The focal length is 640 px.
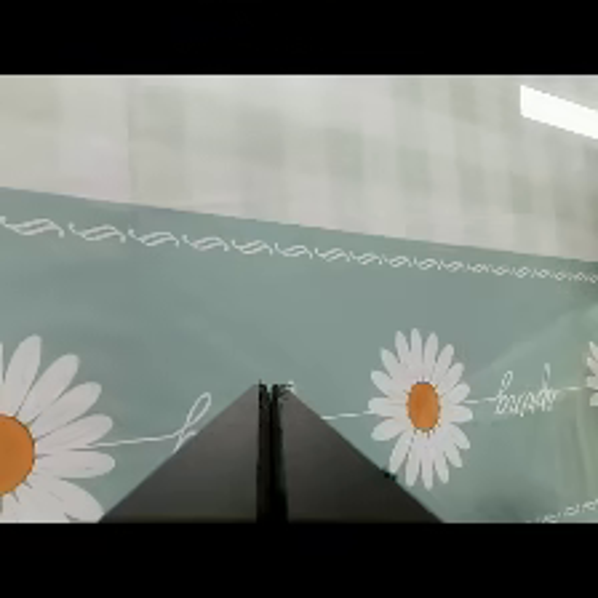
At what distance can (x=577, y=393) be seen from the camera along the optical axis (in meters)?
0.640

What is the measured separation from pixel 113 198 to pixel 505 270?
1.242ft

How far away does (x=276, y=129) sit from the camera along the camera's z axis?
1.435 feet

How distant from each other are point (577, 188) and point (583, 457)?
286mm

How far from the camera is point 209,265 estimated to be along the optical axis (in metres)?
0.391

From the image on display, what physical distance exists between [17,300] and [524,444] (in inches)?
17.68

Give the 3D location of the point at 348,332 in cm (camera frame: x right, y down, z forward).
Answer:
(5.0, 1.6, 45.5)

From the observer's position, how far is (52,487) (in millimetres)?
316

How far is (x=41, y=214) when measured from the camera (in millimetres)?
331

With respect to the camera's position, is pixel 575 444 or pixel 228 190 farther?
pixel 575 444

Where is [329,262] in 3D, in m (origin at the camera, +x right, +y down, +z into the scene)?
(0.036, -0.033, 0.453)

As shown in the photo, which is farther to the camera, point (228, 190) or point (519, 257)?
point (519, 257)

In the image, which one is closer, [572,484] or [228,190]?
[228,190]

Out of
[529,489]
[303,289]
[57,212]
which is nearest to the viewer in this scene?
[57,212]

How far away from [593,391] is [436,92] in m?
0.348

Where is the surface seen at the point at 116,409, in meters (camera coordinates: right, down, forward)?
(-0.087, 0.054, 0.342)

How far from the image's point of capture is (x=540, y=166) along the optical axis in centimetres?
65.1

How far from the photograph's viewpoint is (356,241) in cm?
47.2

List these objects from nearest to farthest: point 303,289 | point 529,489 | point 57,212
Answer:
point 57,212 < point 303,289 < point 529,489

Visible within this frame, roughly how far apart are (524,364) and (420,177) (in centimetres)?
20.1

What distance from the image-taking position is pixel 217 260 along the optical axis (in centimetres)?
39.5

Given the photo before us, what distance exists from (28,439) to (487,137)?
0.481 m

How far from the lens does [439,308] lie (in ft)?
1.709
